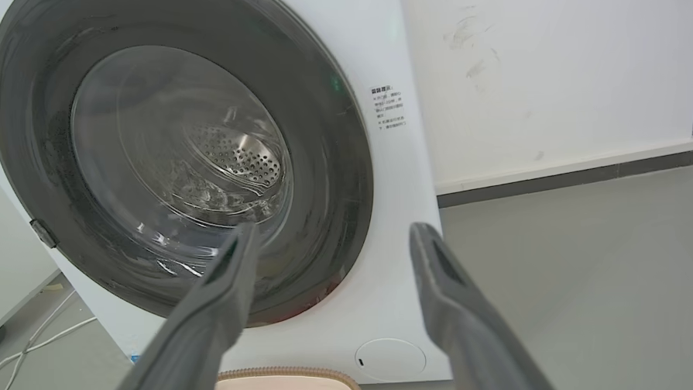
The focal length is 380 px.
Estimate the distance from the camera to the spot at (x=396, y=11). 370 mm.
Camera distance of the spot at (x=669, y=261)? 757 mm.
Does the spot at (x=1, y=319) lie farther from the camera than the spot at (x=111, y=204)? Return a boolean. True
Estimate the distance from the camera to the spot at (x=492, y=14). 893 mm.
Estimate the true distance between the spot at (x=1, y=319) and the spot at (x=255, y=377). 1022 mm.
